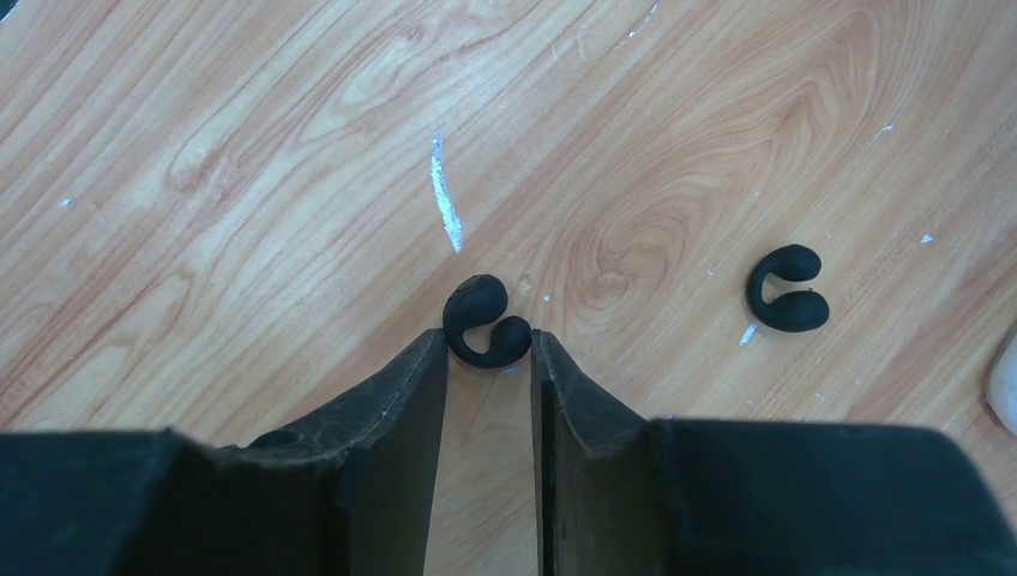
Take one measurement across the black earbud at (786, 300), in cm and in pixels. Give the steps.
Actual size ≈ 2.6 cm
Edge pixels: (778, 248), (792, 331)
Size in pixels = √((792 - 778)² + (331 - 248)²) = 84 px
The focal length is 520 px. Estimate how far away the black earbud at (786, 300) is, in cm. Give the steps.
Distance = focal length × actual size / size in pixels = 520 × 2.6 / 84 = 16.1 cm
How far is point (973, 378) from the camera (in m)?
0.180
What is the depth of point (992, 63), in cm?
16.9
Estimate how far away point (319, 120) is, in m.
0.143
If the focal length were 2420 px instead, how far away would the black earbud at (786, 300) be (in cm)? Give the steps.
Distance = focal length × actual size / size in pixels = 2420 × 2.6 / 84 = 74.9 cm
